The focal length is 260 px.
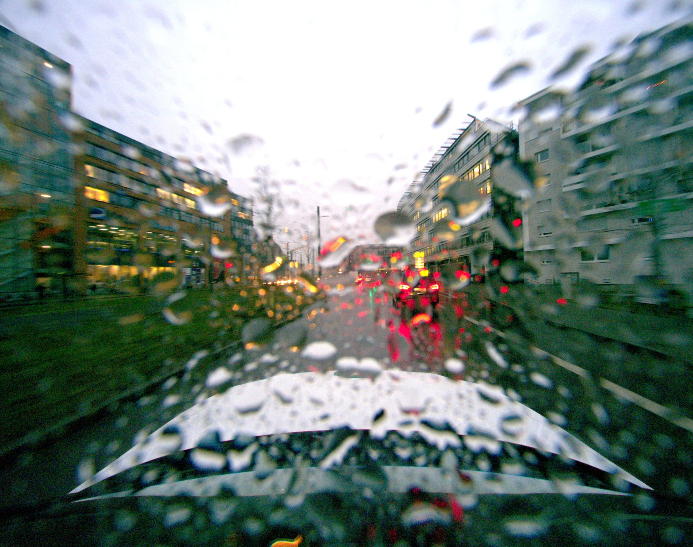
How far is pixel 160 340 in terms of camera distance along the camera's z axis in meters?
6.19

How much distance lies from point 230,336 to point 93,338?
13.4 ft

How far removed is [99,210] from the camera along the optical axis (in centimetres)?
3824

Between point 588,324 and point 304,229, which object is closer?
point 588,324

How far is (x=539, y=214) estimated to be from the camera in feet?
95.6

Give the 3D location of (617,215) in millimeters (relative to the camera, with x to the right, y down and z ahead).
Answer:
(10737, -2264, 10456)

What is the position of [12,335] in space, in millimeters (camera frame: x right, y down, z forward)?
(-9629, 1791, 7372)

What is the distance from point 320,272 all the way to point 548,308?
23.1 m

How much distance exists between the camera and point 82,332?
24.8 ft

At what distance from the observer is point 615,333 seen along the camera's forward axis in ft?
19.5

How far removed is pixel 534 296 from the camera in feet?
49.8

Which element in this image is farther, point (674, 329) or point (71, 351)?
point (674, 329)

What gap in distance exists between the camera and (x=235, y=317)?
9.31m

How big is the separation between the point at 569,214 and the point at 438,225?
27930 millimetres

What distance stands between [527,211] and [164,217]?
192 ft

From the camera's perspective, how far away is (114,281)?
132 feet

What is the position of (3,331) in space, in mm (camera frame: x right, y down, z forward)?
(-11020, 1868, 8209)

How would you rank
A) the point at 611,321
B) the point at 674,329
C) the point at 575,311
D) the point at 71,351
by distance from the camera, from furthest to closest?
the point at 575,311, the point at 611,321, the point at 674,329, the point at 71,351

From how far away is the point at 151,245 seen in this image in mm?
23490

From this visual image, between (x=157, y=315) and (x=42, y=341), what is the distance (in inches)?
171

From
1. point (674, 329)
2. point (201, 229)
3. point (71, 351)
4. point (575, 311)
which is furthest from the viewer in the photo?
point (201, 229)

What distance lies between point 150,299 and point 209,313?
14662mm

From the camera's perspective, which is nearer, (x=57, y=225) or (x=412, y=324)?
(x=412, y=324)
